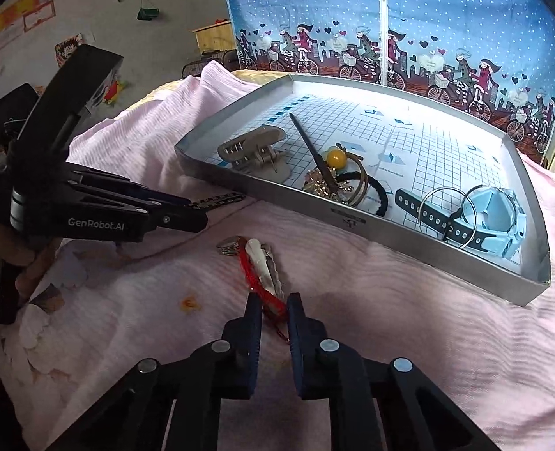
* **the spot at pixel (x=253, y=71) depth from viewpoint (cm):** 45
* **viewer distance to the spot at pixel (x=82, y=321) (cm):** 10
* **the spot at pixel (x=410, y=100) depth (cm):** 27
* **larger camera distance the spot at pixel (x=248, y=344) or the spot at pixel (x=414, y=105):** spot at pixel (x=414, y=105)
